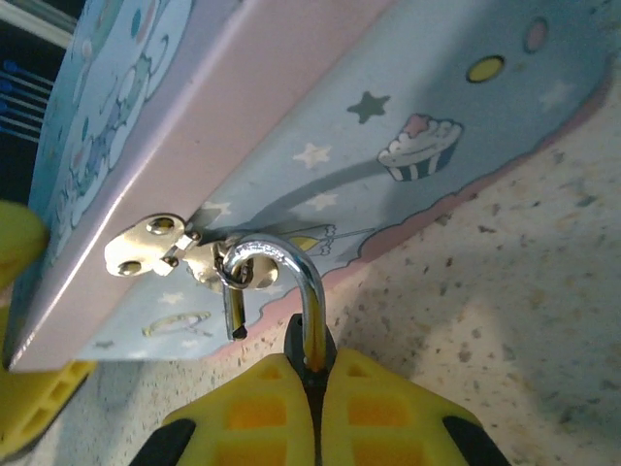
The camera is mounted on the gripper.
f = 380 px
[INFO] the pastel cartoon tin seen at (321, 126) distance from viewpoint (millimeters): 66
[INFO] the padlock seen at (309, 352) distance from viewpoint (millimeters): 86
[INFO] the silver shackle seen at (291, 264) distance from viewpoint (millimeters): 81
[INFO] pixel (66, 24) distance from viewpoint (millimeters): 658
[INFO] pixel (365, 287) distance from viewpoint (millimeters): 115
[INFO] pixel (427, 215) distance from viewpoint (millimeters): 100
